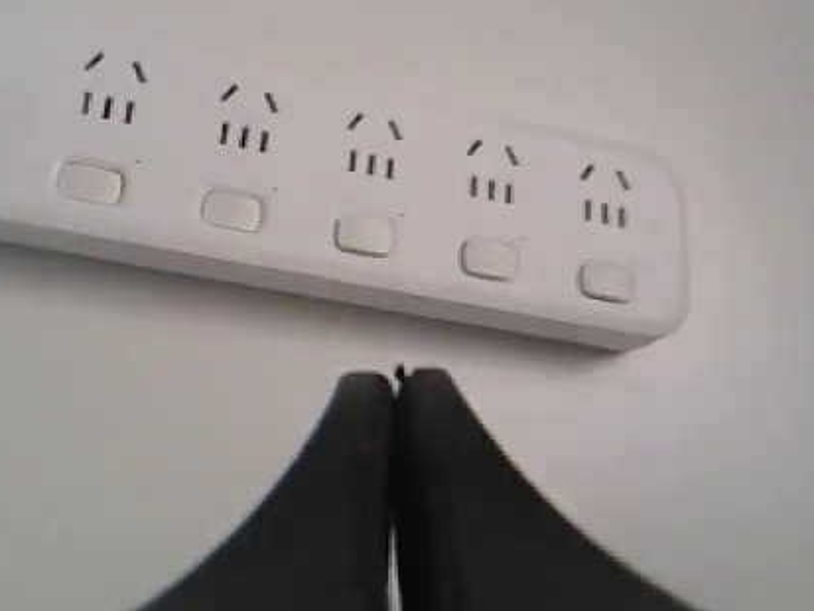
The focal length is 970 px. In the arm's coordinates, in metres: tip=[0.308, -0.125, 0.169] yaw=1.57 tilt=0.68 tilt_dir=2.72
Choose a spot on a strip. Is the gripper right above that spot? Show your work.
Strip: at (298, 176)
Spot straight below the gripper: (197, 476)
Error right in the picture ≈ 0.023 m
Error up in the picture ≈ 0.088 m
Picture right, in the arm's axes = (cos(yaw), sin(yaw)) = (cos(1.57), sin(1.57)) = (0.001, 1.000)
Picture up, in the arm's axes = (-sin(yaw), cos(yaw)) = (-1.000, 0.001)
Move = error right * picture right + error up * picture up = 0.023 * (0.001, 1.000) + 0.088 * (-1.000, 0.001) = (-0.088, 0.023) m
Goal = tip + move = (0.308, -0.125) + (-0.088, 0.023) = (0.220, -0.102) m
Distance to move = sqrt((-0.088)^2 + 0.023^2) = 0.091 m
Lined up (within 0.02 m)? 0.091 >= 0.02, so no
